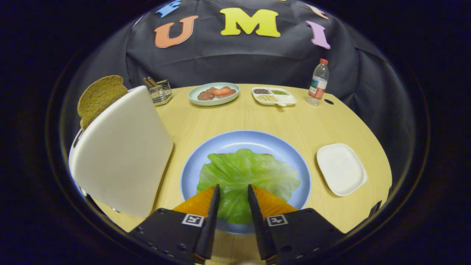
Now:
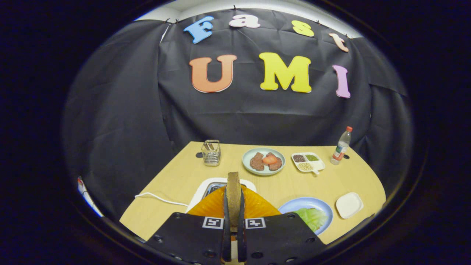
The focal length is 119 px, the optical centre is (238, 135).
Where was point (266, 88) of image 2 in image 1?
[227, 34]
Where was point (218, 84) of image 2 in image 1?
[178, 38]
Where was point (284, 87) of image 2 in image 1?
[248, 32]
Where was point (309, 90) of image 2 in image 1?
[277, 35]
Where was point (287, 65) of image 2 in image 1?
[250, 16]
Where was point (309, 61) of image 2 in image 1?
[276, 13]
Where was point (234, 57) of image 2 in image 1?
[196, 16]
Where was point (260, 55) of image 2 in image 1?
[221, 10]
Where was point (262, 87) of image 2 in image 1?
[222, 33]
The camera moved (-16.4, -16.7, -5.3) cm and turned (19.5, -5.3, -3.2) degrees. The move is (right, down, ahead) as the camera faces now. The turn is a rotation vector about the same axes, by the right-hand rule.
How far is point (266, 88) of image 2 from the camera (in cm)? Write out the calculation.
Match in image 1: (227, 34)
Lens distortion: too large to triangulate
Depth ≈ 68.2 cm
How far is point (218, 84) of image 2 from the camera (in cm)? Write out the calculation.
Match in image 1: (178, 38)
Lens distortion: too large to triangulate
Depth ≈ 68.3 cm
